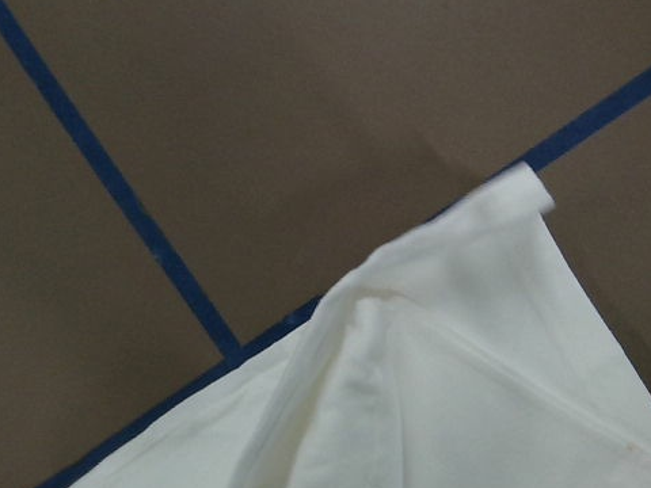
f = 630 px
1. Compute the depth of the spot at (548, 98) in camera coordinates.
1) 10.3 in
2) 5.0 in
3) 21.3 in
1
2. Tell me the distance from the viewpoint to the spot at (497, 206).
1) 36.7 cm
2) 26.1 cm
2
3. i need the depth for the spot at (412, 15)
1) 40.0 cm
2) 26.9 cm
2
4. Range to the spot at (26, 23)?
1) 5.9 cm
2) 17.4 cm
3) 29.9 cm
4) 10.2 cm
3
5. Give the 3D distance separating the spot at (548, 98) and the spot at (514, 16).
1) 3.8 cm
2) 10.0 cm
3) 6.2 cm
1
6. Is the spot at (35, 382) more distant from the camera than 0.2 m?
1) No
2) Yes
2
